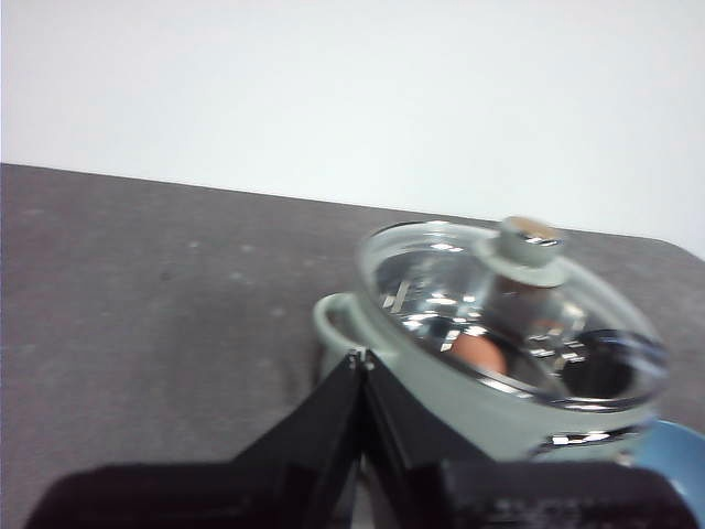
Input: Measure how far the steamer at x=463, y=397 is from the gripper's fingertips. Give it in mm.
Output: The distance separating the steamer at x=463, y=397 from the fingertips is 174 millimetres.
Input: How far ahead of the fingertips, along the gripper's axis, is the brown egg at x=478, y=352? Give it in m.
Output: Along the tool axis, the brown egg at x=478, y=352 sits beyond the tool tip by 0.234 metres.
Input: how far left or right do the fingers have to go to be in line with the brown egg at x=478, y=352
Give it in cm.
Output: The off-center distance of the brown egg at x=478, y=352 from the gripper centerline is 9.4 centimetres right.
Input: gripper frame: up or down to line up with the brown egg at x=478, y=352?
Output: To aim directly at the brown egg at x=478, y=352, the end effector must shift, in its own frame, down.
